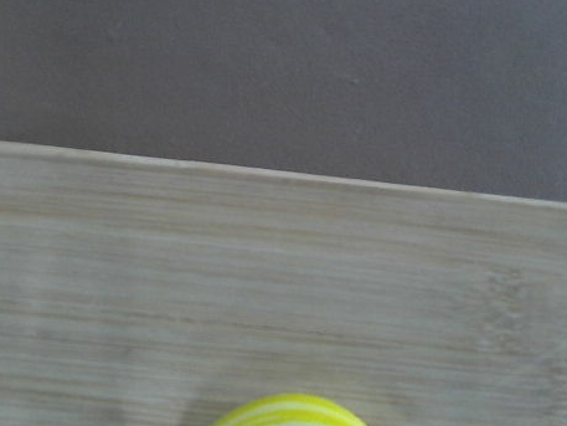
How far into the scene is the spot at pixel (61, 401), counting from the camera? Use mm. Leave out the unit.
163

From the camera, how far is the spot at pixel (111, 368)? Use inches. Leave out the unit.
6.4

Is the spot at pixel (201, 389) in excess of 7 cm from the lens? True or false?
True

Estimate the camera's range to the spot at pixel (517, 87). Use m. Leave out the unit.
0.187

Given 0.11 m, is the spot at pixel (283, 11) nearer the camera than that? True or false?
False

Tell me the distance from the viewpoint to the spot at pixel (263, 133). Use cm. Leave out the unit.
18.1

